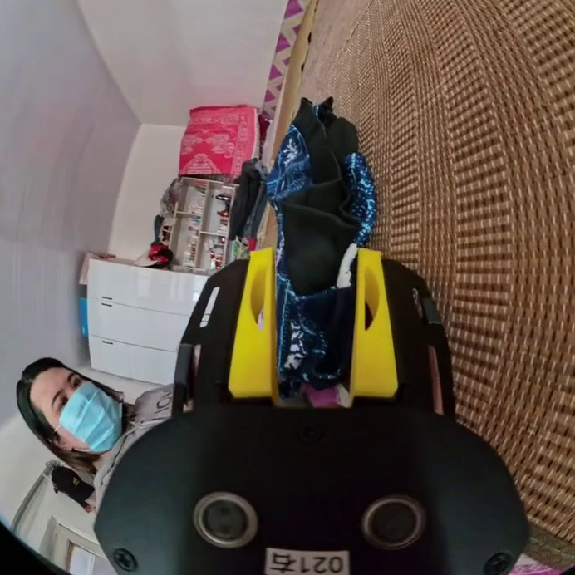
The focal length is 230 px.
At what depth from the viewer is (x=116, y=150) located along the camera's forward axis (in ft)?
7.59

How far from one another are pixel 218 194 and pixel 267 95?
1.35 m

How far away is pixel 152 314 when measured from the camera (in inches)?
94.54

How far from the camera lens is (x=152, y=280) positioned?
2.34m

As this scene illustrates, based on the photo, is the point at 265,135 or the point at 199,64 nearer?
the point at 199,64

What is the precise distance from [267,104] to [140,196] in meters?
2.07

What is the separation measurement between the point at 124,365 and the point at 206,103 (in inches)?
128.91

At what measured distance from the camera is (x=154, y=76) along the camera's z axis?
1674 millimetres

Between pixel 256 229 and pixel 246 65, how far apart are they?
1889 mm

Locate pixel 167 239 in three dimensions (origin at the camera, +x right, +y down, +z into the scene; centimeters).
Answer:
(-150.0, -54.2, 268.9)

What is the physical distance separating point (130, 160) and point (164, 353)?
2.62 meters

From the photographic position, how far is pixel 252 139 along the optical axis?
2.38m

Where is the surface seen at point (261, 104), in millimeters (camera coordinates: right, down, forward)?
(-374, -2108, 2212)

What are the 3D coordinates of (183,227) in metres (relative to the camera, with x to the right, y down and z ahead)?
(-1.358, -0.729, 2.817)

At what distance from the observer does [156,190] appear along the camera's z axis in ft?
9.10

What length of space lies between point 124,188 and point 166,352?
2262 millimetres

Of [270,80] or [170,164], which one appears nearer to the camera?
[270,80]

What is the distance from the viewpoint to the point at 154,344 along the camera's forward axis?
8.075 ft

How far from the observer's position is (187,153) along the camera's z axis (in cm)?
244.3

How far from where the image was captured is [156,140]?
8.738 ft

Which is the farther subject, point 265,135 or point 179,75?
point 265,135
